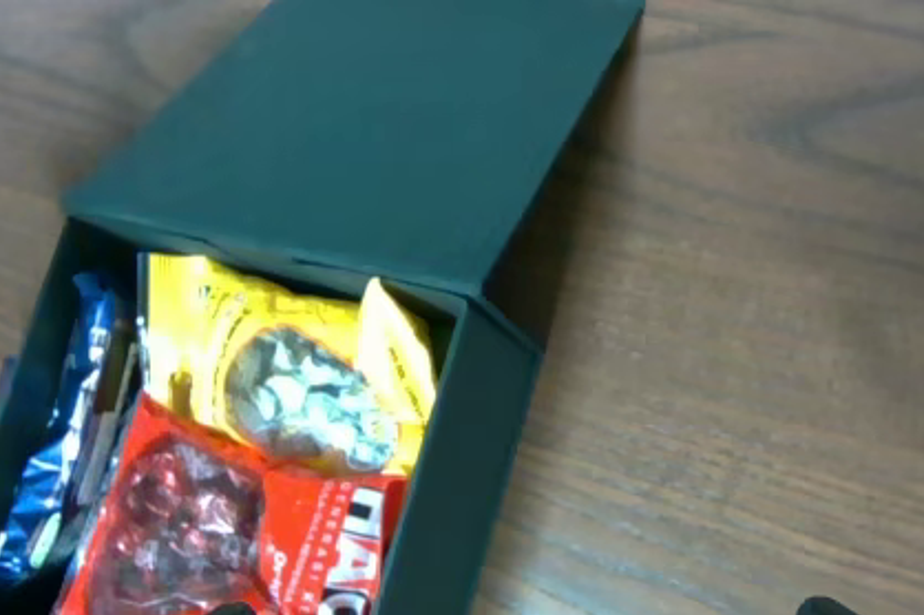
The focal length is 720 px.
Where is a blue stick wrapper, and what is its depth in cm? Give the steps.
Position in the image: (43, 490)
Endpoints: (14, 585), (103, 284)
Apparent size = √((103 − 14)² + (585 − 284)²) = 314 px
True size ≈ 13.3 cm
Distance from the camera = focal length × true size / apparent size = 720 × 13.3 / 314 = 30.5 cm
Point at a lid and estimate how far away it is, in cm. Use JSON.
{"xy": [352, 151], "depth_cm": 29.7}
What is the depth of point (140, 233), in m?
0.30
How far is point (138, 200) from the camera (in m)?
0.30
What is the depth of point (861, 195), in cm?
28.1
